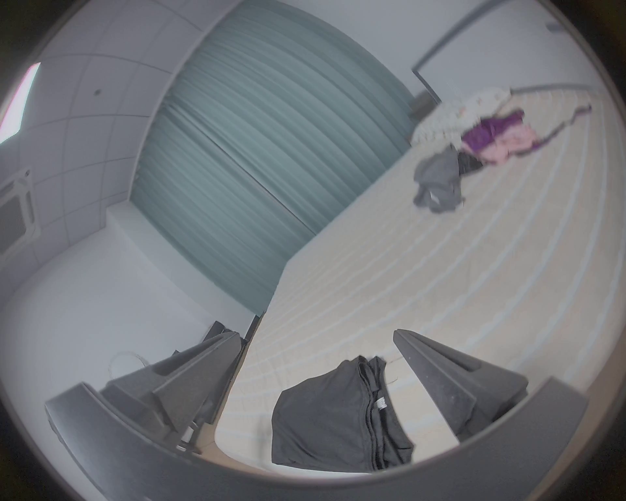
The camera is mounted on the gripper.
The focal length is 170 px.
Measured from the camera, the closer of point (395, 155) and point (257, 206) is point (395, 155).
The z-distance from the camera to point (288, 271) is one hundred thirty-eight centimetres.
The distance between the lens and point (204, 115) is one hundred twenty-nine centimetres.
